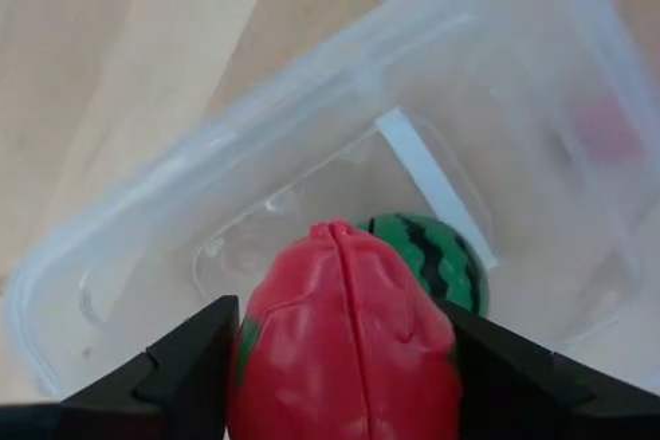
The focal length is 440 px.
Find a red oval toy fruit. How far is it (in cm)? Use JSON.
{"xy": [344, 356], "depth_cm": 7.7}
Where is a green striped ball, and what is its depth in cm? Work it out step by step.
Pixel: (431, 255)
Opposite edges: (392, 213), (487, 306)
Span in the image = sqrt((487 - 392)^2 + (306 - 213)^2) = 133 px
Real span: about 4.6 cm
Distance from the camera = focal length * real span / span in the image = 440 * 4.6 / 133 = 15.2 cm
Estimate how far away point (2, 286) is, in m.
0.201
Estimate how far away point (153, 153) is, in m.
0.189
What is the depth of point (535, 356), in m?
0.072
